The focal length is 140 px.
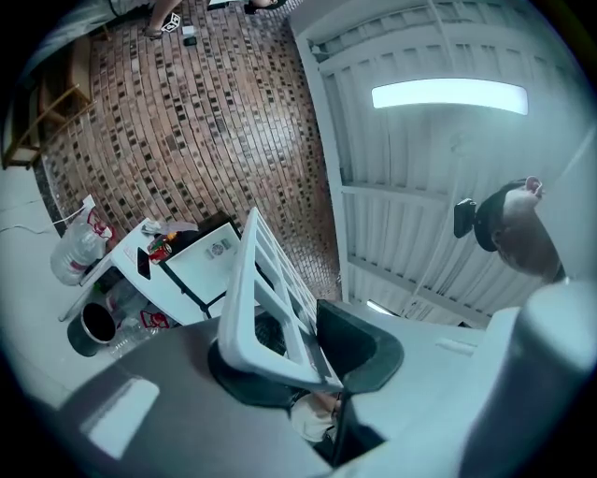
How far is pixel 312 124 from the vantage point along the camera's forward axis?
121.1 centimetres

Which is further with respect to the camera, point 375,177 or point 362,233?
point 362,233

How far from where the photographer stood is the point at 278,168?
118.0cm

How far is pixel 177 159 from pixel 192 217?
0.417 meters

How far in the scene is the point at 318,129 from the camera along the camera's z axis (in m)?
1.275

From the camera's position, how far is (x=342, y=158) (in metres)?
1.739

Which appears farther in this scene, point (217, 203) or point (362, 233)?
point (362, 233)

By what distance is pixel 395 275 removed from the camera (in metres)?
2.153

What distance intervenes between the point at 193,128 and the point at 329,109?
1.440 m

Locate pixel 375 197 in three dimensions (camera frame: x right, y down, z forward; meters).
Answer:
(1.051, -0.562, 1.745)

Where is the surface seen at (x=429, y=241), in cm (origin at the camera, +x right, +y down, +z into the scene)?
(168.4, 4.8, 142.6)

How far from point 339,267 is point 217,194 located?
2.278 metres

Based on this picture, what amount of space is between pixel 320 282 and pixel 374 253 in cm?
108.1

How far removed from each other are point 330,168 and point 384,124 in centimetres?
79.5

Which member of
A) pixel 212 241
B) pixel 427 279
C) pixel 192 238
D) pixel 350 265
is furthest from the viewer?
pixel 350 265

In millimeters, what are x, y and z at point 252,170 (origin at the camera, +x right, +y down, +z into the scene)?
(-373, -552, 1044)

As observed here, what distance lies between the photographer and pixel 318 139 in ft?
4.345

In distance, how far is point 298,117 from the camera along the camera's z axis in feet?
3.571

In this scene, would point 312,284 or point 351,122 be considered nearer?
point 351,122

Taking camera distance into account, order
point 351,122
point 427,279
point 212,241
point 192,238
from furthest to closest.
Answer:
point 427,279, point 351,122, point 212,241, point 192,238

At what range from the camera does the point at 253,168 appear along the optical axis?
1044mm

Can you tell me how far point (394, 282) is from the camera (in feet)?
6.860

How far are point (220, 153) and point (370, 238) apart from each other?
7.600 ft
